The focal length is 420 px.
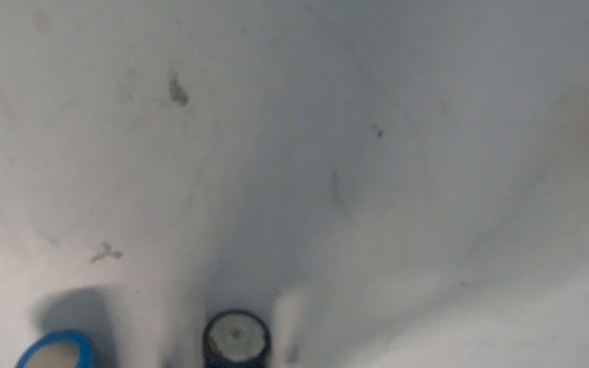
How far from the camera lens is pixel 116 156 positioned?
0.064 m

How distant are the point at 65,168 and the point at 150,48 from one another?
23mm

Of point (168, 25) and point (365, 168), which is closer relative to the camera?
point (168, 25)

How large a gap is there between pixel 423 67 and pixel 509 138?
0.073 feet

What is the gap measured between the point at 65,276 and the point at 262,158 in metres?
0.042

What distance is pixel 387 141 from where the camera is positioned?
0.076 metres

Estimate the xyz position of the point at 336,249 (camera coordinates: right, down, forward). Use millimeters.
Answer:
(7, 12, 85)

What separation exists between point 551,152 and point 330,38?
1.88 inches

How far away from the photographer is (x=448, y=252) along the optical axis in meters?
0.092

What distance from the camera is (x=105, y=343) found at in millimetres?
83

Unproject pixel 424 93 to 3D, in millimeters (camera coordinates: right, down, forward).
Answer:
(20, -14, 73)

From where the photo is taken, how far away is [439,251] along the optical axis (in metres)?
0.091

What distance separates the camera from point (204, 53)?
60 mm

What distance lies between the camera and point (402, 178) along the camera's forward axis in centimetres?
8.0

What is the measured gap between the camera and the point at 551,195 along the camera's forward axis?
9.1cm

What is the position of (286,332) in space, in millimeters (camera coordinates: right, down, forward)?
(-3, 29, 93)

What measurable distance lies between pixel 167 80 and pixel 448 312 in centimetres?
7.7

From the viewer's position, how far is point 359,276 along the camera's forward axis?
9.0 centimetres

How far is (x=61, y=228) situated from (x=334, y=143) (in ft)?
0.162

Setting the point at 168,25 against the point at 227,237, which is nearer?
the point at 168,25
